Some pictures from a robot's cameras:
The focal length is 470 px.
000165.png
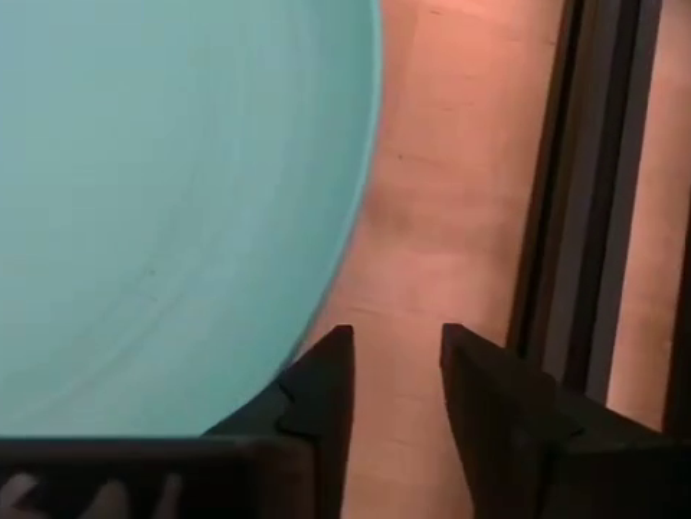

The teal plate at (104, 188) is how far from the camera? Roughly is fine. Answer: The camera is 0.12 metres from the teal plate at (104, 188).
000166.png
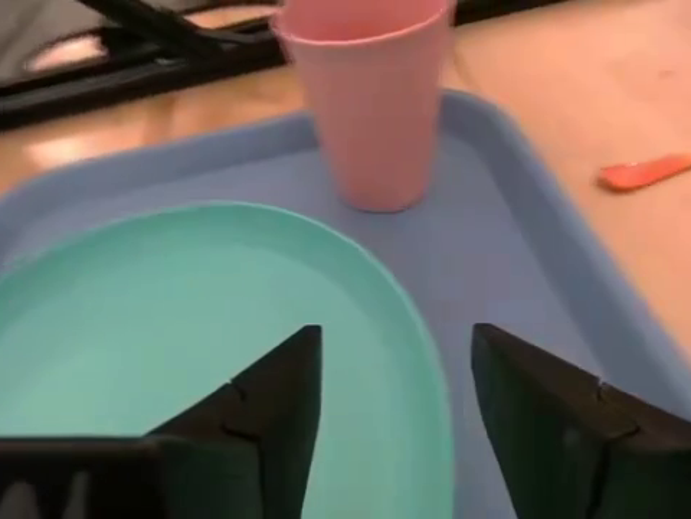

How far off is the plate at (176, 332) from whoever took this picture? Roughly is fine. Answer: I'd estimate 0.23 metres.
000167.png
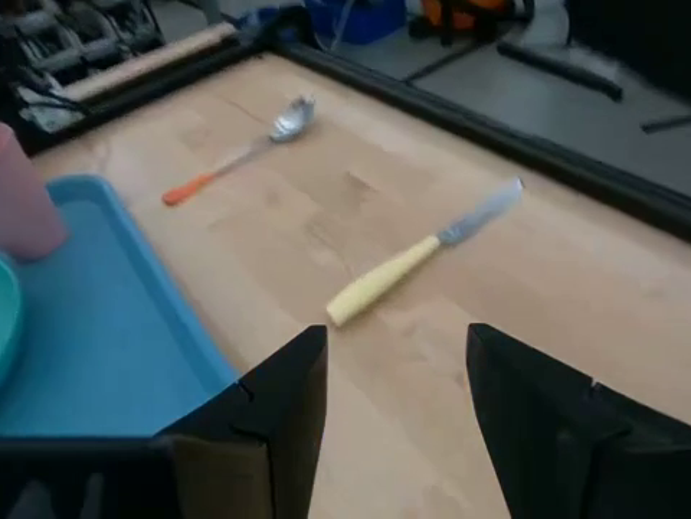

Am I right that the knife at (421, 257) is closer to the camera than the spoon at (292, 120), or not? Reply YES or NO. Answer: YES
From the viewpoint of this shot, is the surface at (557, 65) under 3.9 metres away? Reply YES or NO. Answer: YES
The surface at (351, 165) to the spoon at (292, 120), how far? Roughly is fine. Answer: Approximately 0.10 metres.
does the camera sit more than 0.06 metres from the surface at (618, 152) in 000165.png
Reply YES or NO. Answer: YES
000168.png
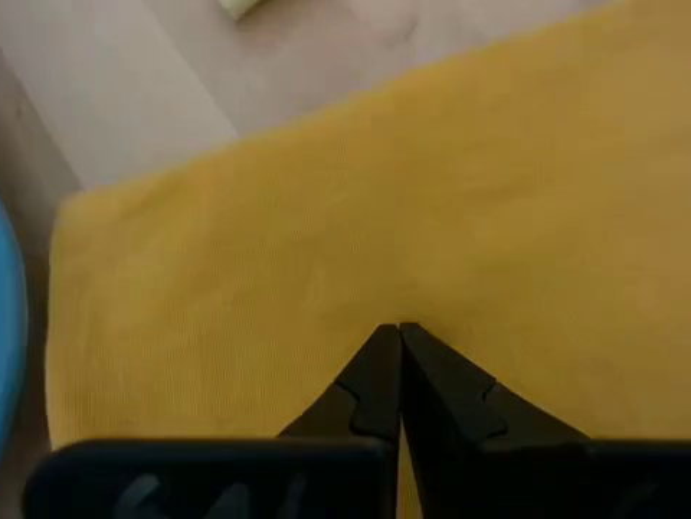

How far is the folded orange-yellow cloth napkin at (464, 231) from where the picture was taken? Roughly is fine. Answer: Roughly 0.11 metres.
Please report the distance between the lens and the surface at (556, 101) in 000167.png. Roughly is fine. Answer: 2.02 metres.
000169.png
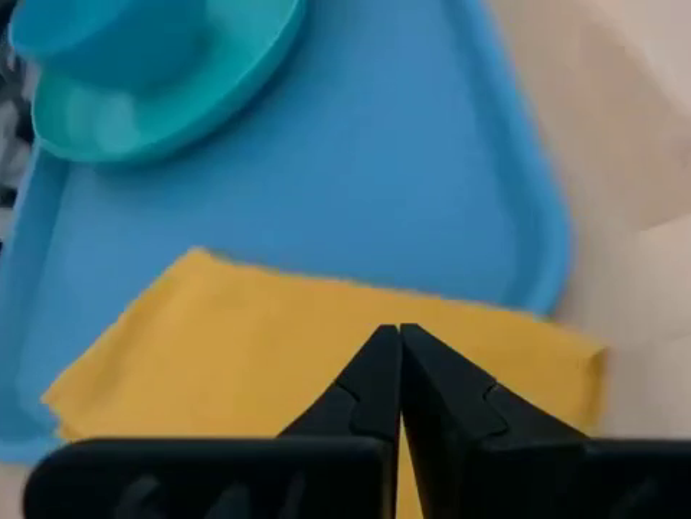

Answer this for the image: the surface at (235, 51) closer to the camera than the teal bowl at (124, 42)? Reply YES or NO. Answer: NO
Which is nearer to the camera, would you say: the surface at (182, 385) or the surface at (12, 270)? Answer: That would be the surface at (182, 385).
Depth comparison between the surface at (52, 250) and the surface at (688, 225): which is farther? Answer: The surface at (52, 250) is more distant.
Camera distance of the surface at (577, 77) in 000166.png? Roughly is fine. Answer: Roughly 0.34 metres.
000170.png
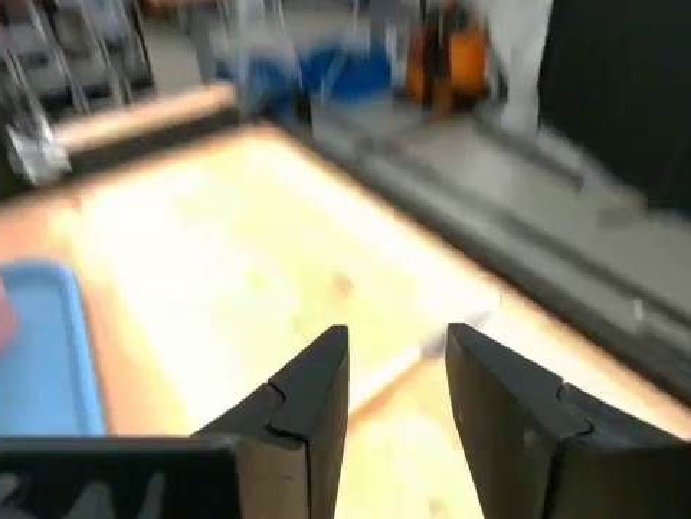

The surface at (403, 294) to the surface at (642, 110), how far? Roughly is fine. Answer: Somewhere around 1.99 metres.
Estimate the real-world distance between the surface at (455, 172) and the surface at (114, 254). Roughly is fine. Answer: 1.94 metres or so.
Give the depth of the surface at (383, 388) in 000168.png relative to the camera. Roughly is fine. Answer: Around 0.07 metres.
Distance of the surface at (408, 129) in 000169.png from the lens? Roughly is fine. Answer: The surface at (408, 129) in 000169.png sits about 0.28 metres away.
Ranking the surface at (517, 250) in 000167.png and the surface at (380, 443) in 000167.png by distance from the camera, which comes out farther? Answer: The surface at (517, 250) in 000167.png is deeper.
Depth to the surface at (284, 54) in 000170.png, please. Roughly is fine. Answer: Estimated at 3.08 metres.
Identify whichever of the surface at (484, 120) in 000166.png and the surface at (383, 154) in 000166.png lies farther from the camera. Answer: I'd go with the surface at (484, 120) in 000166.png.
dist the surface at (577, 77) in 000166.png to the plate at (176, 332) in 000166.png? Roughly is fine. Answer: Somewhere around 0.32 metres.
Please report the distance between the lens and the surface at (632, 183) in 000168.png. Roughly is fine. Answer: Its depth is about 0.11 metres.
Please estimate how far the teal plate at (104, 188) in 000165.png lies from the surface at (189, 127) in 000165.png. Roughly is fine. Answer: About 0.03 metres apart.
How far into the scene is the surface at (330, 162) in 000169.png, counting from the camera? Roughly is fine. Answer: About 0.29 metres from the camera.
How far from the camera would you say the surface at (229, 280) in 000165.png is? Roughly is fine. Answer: 0.12 metres from the camera.
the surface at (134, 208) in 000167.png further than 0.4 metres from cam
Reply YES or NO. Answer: YES
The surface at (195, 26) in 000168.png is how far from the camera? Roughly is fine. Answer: Somewhere near 0.14 metres.
